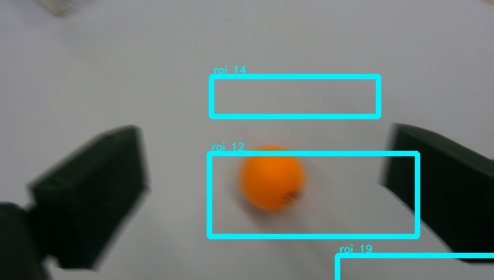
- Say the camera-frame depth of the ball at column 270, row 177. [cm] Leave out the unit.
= 14.6
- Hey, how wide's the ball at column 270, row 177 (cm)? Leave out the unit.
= 3.9
